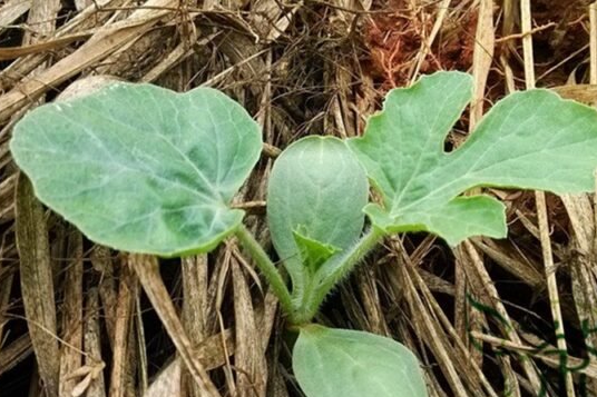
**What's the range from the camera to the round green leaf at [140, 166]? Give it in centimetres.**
Around 27.0 cm.

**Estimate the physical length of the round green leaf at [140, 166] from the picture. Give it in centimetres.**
Around 4.9 cm.

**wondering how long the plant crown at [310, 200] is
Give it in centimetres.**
Around 12.6 cm.

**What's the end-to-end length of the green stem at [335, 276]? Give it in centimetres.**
Around 2.9 cm.

